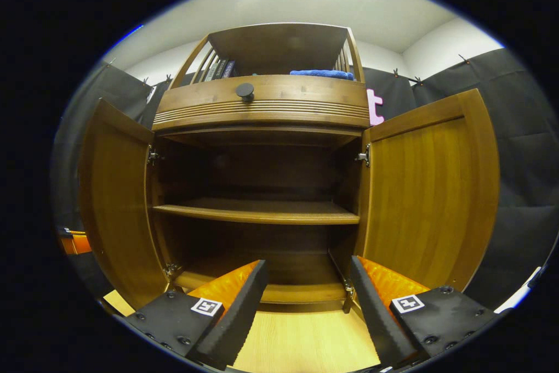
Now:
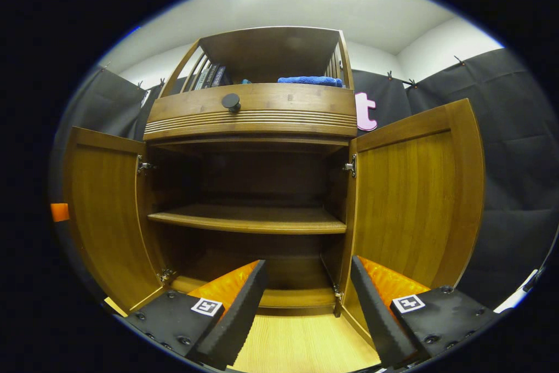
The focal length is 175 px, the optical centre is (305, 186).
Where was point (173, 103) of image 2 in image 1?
[184, 94]
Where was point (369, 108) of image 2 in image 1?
[376, 105]
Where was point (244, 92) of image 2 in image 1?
[257, 82]
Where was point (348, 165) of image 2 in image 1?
[362, 155]
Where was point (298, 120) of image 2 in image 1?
[312, 110]
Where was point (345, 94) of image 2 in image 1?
[356, 86]
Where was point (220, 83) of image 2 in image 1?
[230, 76]
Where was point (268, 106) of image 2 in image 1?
[282, 96]
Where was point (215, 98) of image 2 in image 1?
[228, 88]
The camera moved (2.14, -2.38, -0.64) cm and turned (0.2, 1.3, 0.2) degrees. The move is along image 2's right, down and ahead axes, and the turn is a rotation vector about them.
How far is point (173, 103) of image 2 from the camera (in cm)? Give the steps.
Same point in image 1: (184, 94)
Lens distortion: too large to triangulate
Depth by eye ≈ 30.1 cm
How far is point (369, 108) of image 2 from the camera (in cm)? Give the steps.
Same point in image 1: (376, 105)
Lens distortion: too large to triangulate
Depth by eye ≈ 93.7 cm
